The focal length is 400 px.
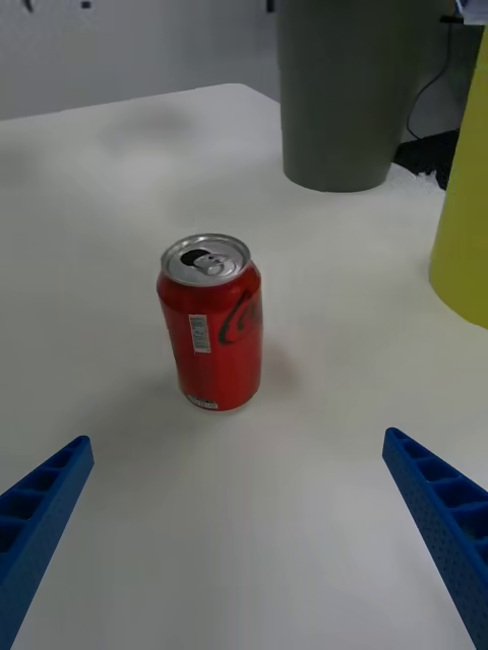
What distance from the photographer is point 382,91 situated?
0.473 meters

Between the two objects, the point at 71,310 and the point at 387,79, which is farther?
the point at 387,79

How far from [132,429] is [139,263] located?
0.216 meters

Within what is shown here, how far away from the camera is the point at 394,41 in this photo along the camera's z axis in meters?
0.432

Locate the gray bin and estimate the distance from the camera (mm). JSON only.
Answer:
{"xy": [341, 92], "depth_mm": 482}

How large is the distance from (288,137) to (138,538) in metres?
0.549

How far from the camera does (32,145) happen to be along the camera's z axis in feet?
2.319

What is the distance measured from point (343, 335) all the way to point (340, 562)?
0.635 feet

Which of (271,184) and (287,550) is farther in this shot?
(271,184)

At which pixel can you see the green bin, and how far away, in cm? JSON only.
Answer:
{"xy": [469, 204], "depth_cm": 33.5}

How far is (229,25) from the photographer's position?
4.862ft

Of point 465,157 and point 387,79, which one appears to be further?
point 387,79

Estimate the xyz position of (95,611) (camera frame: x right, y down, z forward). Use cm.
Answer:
(-7.8, 15.4, 21.3)

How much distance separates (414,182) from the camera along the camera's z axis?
0.589 m

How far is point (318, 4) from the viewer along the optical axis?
429mm

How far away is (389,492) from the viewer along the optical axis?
0.868ft

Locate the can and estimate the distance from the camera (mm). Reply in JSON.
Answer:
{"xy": [212, 325], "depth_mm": 239}

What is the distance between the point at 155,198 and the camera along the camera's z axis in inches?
22.17

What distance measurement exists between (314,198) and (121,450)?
435 millimetres

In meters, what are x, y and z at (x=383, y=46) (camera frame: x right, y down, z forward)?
(0.159, -0.313, 0.437)
